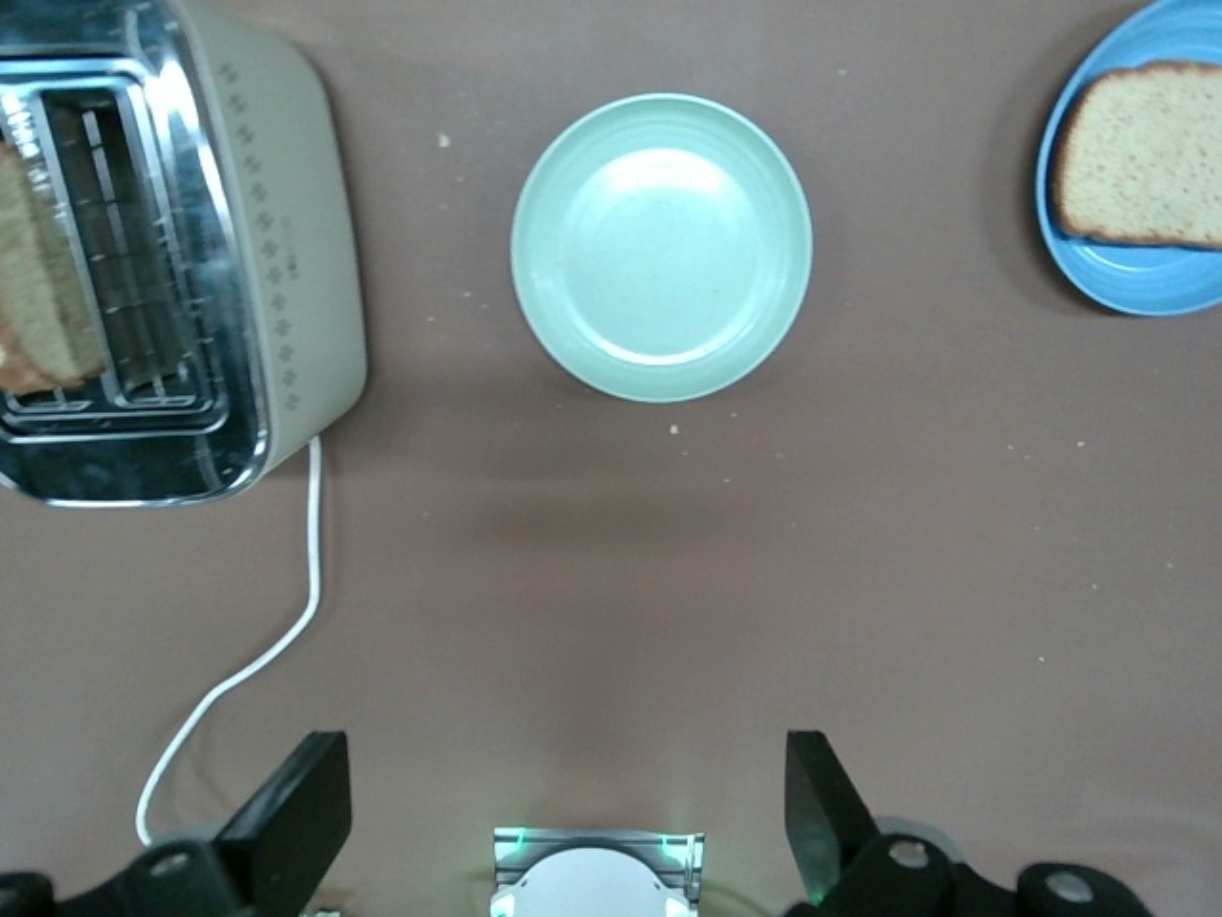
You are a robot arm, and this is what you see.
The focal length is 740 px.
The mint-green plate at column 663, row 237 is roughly 20.0 centimetres across.
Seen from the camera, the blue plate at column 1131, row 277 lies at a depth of 51.2 centimetres.
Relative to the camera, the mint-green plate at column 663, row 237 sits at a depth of 50.3 centimetres.
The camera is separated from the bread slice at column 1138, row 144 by 47.5 centimetres.
